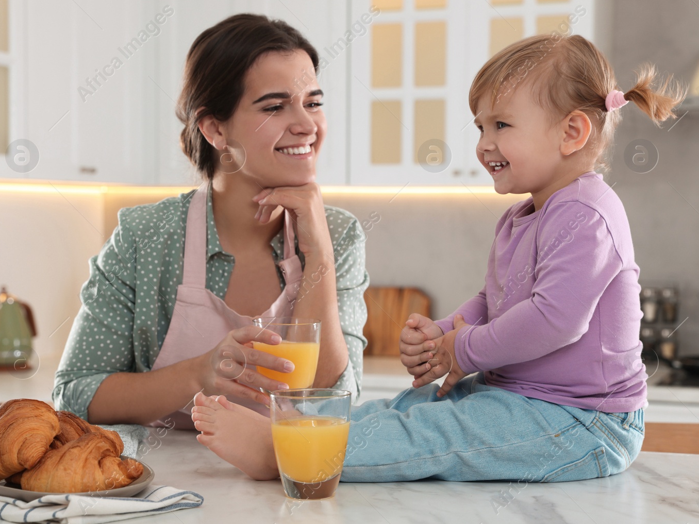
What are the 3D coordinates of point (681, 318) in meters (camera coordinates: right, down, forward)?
(1.23, 0.21, 2.82)

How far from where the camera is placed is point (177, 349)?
4.37 feet

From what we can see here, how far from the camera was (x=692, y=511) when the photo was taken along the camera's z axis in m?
0.77

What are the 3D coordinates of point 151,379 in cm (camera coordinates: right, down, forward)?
(-32, 19, 119)

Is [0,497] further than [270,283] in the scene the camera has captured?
No

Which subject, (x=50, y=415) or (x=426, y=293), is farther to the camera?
(x=426, y=293)

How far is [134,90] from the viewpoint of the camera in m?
2.85

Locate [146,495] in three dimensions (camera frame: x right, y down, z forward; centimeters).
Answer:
(-20, 24, 75)

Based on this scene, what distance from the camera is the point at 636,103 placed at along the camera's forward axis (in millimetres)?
1059

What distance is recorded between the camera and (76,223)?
3139 millimetres

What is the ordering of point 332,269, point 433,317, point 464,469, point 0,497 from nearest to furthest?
point 0,497 < point 464,469 < point 332,269 < point 433,317

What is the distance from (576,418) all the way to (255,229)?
30.8 inches

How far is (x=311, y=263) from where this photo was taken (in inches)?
53.5

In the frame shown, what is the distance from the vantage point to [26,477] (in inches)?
28.7

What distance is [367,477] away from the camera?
84cm

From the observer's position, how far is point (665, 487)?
86 centimetres

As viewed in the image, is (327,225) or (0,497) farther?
(327,225)

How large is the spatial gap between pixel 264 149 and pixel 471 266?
6.04ft

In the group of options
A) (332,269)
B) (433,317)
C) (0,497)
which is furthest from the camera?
(433,317)

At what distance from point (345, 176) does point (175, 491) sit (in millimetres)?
2153

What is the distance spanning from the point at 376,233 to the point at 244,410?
2287 mm

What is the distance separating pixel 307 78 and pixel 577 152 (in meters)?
0.58

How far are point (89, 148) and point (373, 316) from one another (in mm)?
1265
